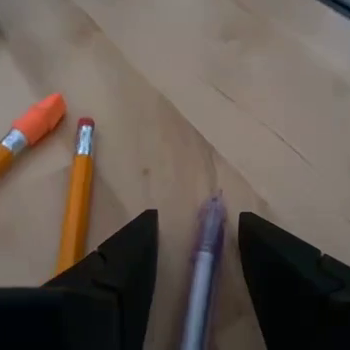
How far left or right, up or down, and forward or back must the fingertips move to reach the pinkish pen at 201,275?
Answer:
Left 0.1 cm, down 1.0 cm and back 1.1 cm.
